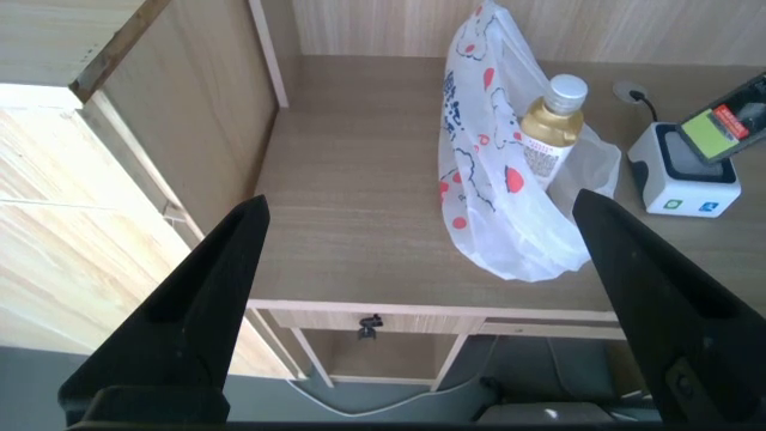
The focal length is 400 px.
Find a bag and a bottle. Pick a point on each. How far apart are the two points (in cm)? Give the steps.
Bag: pixel (515, 234), depth ≈ 44.7 cm
Bottle: pixel (554, 120), depth ≈ 42.3 cm
Offset in the image plane ≈ 12.6 cm
Depth offset = 44.7 - 42.3 = 2.4 cm
Distance = √(offset in the image plane² + depth offset²) = √(12.6² + 2.4²) = 12.8 cm
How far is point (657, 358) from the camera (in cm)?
9.2
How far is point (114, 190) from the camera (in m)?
0.376
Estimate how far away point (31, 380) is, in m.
1.127
